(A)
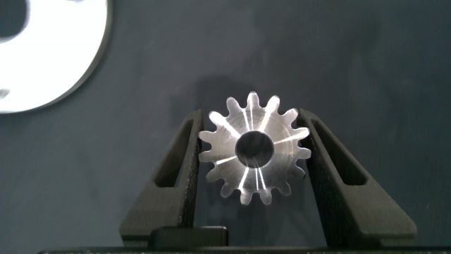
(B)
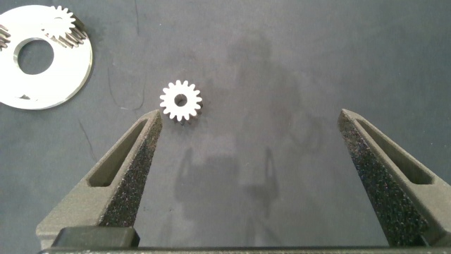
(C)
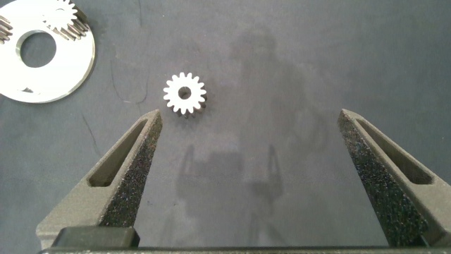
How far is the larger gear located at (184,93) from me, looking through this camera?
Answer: 288 millimeters
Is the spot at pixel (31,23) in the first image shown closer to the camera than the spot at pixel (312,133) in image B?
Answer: yes
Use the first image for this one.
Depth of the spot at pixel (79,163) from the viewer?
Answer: 166 millimeters
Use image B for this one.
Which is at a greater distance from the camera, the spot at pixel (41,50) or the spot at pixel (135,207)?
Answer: the spot at pixel (41,50)
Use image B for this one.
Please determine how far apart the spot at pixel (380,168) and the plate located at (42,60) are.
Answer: 387 millimeters
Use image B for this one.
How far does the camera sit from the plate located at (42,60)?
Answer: 301 millimeters
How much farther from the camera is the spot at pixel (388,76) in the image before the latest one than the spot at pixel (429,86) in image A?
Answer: 159 millimeters
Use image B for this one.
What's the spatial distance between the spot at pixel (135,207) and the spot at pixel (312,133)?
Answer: 268 millimeters
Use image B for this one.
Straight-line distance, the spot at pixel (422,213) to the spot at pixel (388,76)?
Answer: 328 millimeters
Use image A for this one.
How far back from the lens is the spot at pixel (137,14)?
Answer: 154 millimeters
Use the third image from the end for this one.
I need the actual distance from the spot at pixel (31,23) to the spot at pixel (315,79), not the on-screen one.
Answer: 192 millimeters
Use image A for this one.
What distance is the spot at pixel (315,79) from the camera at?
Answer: 165 millimeters
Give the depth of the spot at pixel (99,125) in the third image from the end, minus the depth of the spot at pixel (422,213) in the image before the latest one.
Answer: 95 millimeters
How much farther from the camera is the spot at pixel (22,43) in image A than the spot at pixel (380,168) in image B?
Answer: 59 millimeters
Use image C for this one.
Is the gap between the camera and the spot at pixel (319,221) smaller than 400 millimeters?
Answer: yes
